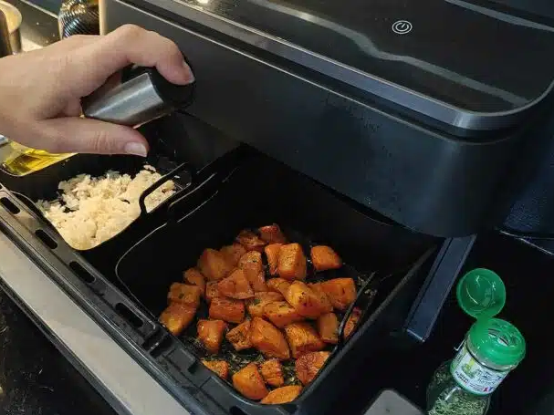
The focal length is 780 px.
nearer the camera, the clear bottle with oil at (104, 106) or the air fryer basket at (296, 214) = The clear bottle with oil
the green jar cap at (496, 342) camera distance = 0.519 m
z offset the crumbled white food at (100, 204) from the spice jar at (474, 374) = 0.171 m
